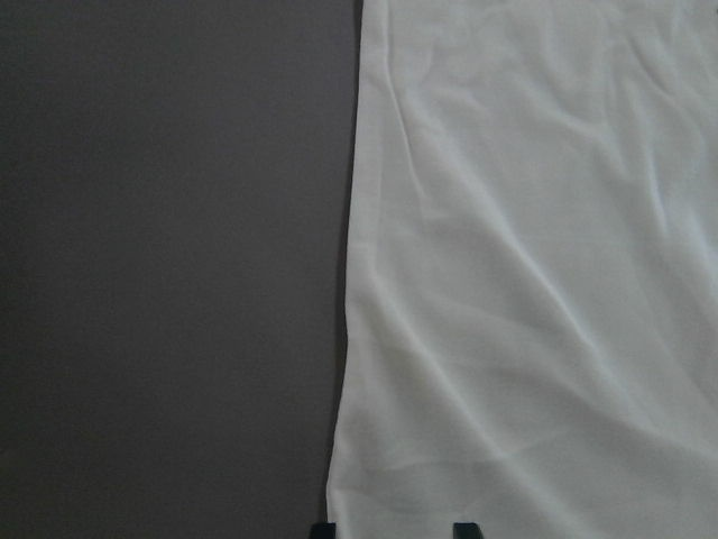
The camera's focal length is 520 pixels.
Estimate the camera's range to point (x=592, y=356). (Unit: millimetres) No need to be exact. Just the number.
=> 185
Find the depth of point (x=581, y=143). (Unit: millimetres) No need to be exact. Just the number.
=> 196
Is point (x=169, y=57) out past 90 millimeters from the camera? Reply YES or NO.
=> YES
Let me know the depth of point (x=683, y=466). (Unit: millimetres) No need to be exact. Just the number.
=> 186
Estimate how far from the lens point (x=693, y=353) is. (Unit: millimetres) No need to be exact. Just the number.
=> 193
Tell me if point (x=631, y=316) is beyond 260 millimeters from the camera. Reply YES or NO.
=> NO
